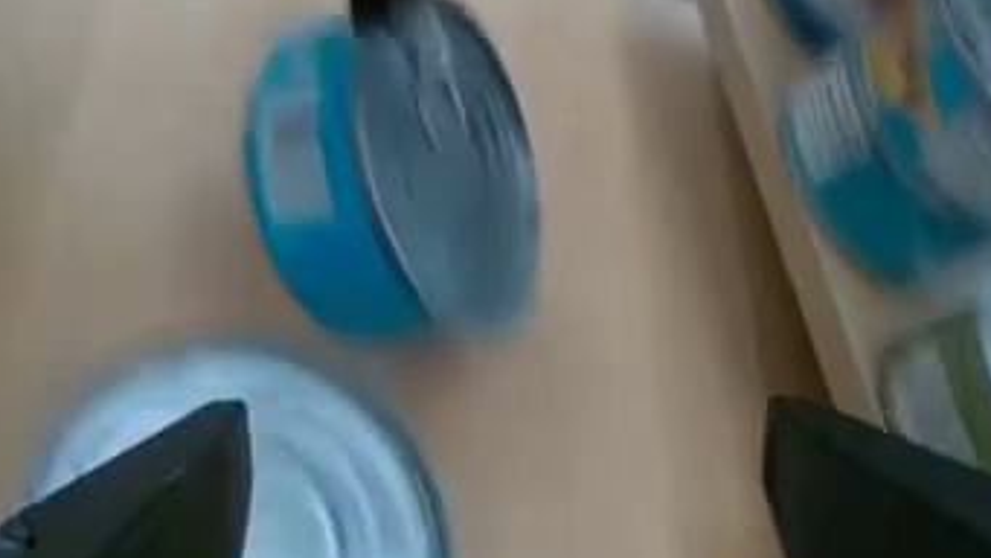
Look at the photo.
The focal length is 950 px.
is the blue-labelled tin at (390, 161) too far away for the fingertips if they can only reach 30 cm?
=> No
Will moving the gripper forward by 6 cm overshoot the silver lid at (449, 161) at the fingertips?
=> No
